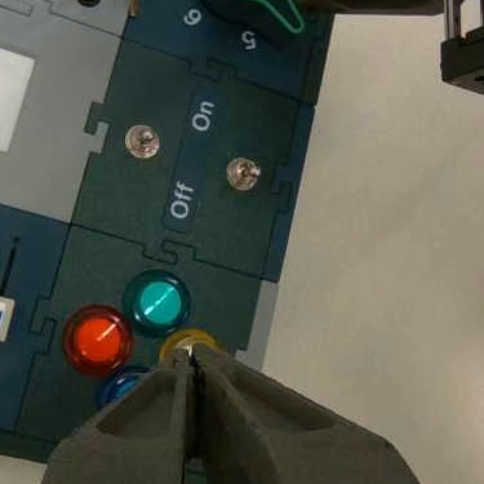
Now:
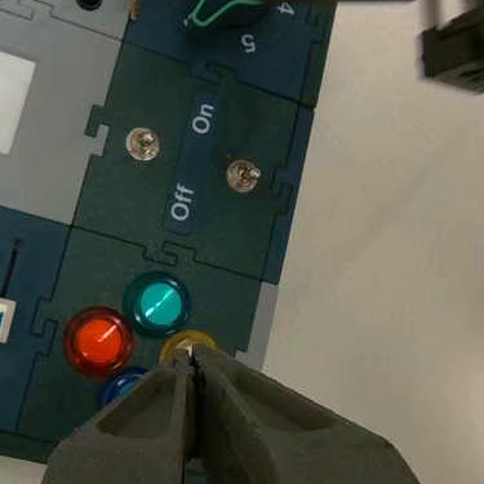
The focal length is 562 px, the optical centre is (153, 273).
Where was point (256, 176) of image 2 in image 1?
[256, 174]
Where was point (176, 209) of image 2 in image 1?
[175, 207]
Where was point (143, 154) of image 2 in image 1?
[143, 151]
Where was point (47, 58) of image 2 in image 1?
[46, 55]
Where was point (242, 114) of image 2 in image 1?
[242, 111]
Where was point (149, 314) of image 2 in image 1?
[148, 312]
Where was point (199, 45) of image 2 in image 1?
[199, 42]
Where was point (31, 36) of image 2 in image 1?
[30, 33]
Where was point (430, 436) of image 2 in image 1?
[429, 435]
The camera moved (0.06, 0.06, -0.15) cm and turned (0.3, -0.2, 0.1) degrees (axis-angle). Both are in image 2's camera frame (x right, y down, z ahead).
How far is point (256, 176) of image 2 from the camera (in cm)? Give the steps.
Same point in image 1: (256, 174)
Lens distortion: small
Corrected for the turn = (256, 174) rotated by (-0.3, 0.2, -0.1) degrees = (258, 177)
Parallax in x = 258 - 256 = 2 px, too small to triangulate
Estimated depth: about 29.2 cm
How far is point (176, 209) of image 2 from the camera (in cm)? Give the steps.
Same point in image 1: (175, 207)
Lens distortion: small
Corrected for the turn = (175, 207) rotated by (-0.3, 0.2, -0.1) degrees = (177, 210)
Parallax in x = 177 - 176 = 1 px, too small to triangulate
Estimated depth: about 28.2 cm
